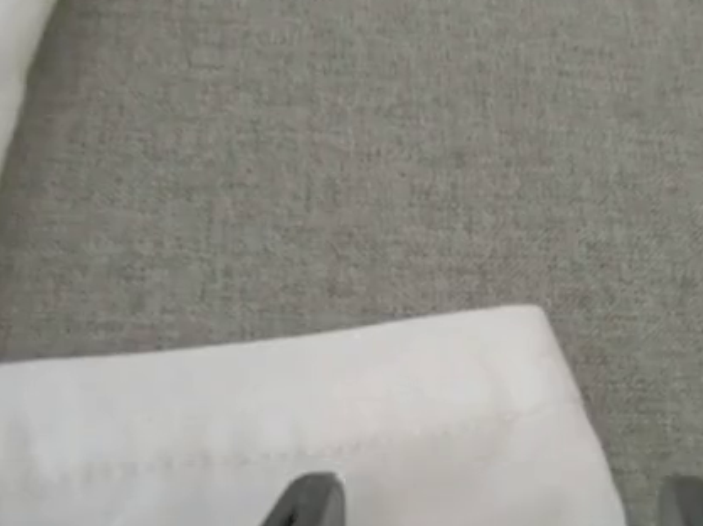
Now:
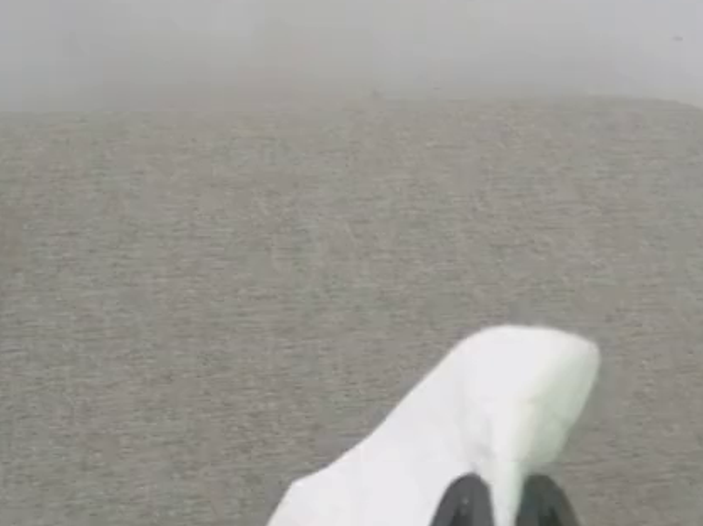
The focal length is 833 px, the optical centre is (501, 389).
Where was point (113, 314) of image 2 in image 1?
[369, 36]
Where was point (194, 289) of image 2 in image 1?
[490, 19]
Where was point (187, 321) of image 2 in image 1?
[483, 69]
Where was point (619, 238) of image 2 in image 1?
out of view
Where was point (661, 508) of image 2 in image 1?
out of view
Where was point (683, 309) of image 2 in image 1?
out of view
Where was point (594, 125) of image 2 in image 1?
out of view
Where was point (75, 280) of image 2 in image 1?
out of view
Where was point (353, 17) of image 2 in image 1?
out of view
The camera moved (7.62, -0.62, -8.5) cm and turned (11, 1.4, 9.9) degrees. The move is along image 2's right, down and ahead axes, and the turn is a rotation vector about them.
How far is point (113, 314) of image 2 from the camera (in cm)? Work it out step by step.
Match in image 1: (369, 36)
Lens distortion: small
Without the rotation = (369, 36) rotated by (-11, -1.4, -9.9) degrees = (314, 238)
Shift in x = 314 - 113 = 201 px
Pixels from centre = 314 - 501 = -187 px
Depth = (focal length * move right - pixels from centre * move ahead) / shift = (833 * 7.62 - (-187) * (-8.5)) / 201 = (6347.46 - 1589.5) / 201 = 4757.96 / 201 = 23.7 cm
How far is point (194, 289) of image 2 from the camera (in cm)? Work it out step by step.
Match in image 1: (490, 19)
Lens distortion: small
Without the rotation = (490, 19) rotated by (-11, -1.4, -9.9) degrees = (425, 205)
Shift in x = 425 - 194 = 231 px
Pixels from centre = 425 - 501 = -76 px
Depth = (focal length * move right - pixels from centre * move ahead) / shift = (833 * 7.62 - (-76) * (-8.5)) / 231 = (6347.46 - 646) / 231 = 5701.46 / 231 = 24.7 cm
